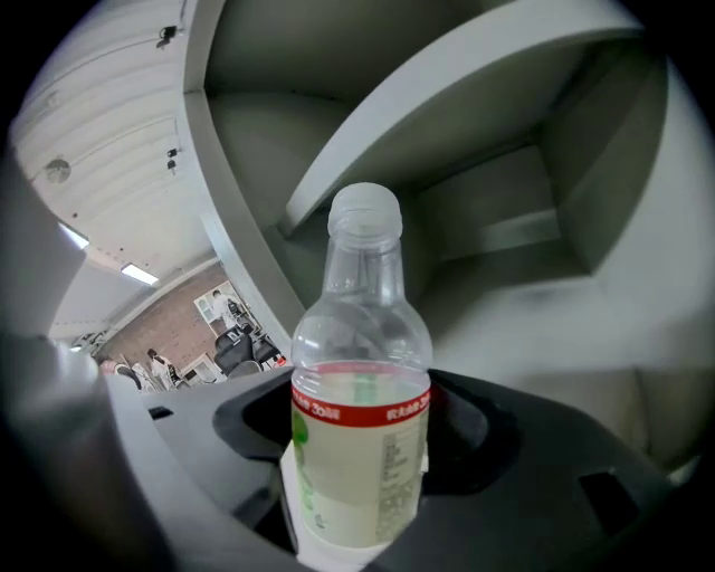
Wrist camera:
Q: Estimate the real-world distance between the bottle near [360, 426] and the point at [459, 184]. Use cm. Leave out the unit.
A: 42.6
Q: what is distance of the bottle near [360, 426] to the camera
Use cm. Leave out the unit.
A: 4.6
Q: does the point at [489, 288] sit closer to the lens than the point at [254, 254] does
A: No.
